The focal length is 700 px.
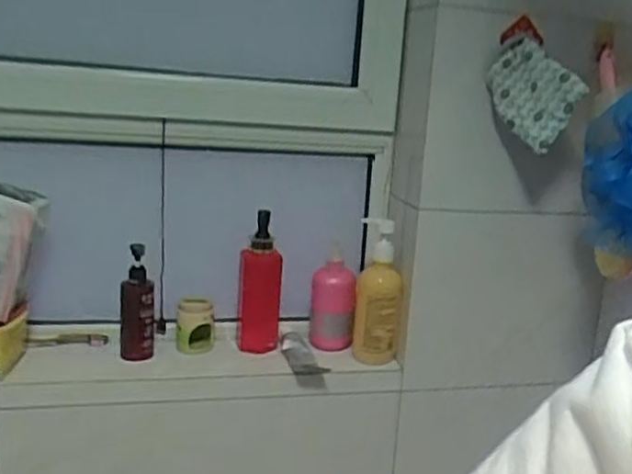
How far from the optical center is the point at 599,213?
89.0 cm

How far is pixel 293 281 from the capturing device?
1179 mm

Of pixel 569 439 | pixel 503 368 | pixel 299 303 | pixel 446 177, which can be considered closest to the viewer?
pixel 569 439

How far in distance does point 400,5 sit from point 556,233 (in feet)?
1.401

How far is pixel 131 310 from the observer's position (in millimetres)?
1092

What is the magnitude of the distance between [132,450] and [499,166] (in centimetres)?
71.0

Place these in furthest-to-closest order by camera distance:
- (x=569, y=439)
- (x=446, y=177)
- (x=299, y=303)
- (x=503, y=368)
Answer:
(x=299, y=303), (x=503, y=368), (x=446, y=177), (x=569, y=439)

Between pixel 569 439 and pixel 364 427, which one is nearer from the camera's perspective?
pixel 569 439

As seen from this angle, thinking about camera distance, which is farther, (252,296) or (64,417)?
(252,296)

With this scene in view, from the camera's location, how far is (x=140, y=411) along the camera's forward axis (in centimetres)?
104.9

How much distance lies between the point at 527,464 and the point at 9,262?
92.4 centimetres

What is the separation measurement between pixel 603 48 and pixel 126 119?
0.733 meters

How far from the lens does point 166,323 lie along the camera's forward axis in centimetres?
117.0

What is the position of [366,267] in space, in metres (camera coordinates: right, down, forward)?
(0.079, 0.048, 1.077)

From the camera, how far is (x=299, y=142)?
3.730 ft

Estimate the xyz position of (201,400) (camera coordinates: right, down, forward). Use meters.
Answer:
(-0.171, 0.244, 1.055)

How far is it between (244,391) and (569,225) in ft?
1.860

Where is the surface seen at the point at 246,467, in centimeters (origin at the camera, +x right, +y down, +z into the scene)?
(-10.9, 36.4, 111.3)

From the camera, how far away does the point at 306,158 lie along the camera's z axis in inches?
44.90

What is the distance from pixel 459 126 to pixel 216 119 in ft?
1.228

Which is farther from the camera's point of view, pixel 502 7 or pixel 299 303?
pixel 299 303

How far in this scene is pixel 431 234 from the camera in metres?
1.031

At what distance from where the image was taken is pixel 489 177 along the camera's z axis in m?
1.061
